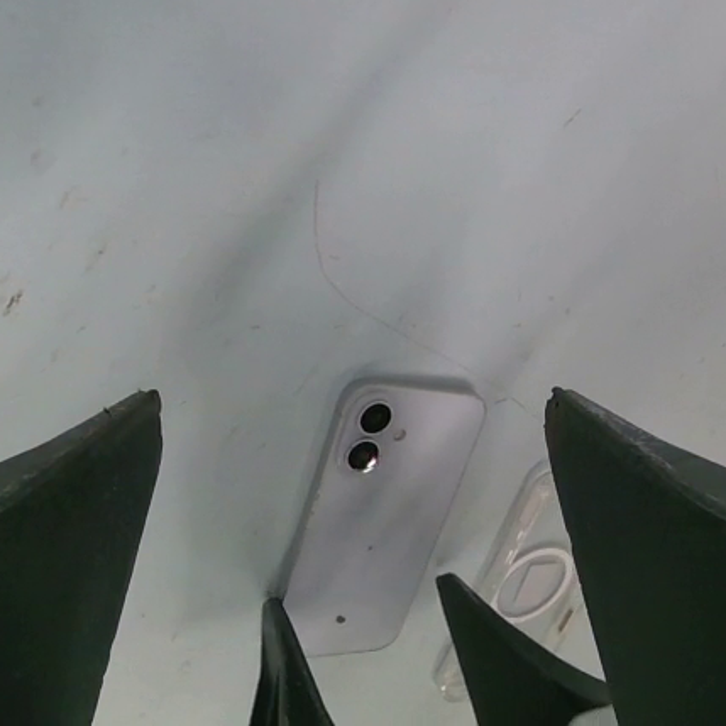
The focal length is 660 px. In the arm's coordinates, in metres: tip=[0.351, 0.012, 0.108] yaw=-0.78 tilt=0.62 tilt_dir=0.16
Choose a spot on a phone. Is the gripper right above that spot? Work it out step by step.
Phone: pixel (401, 434)
Spot straight below the gripper: (246, 274)
Gap right in the picture ~ 0.063 m
Gap up in the picture ~ -0.082 m
Picture right, in the arm's axes = (cos(yaw), sin(yaw)) = (cos(-0.78), sin(-0.78)) = (0.711, -0.703)
Picture up, in the arm's axes = (-sin(yaw), cos(yaw)) = (0.703, 0.711)
Move = gap right * picture right + gap up * picture up = 0.063 * (0.711, -0.703) + (-0.082) * (0.703, 0.711) = (-0.013, -0.103) m
New position = tip + move = (0.351, 0.012) + (-0.013, -0.103) = (0.338, -0.091) m
Distance to move = sqrt((-0.013)**2 + (-0.103)**2) = 0.104 m
Lined up (within 0.02 m)? 0.104 >= 0.02, so no
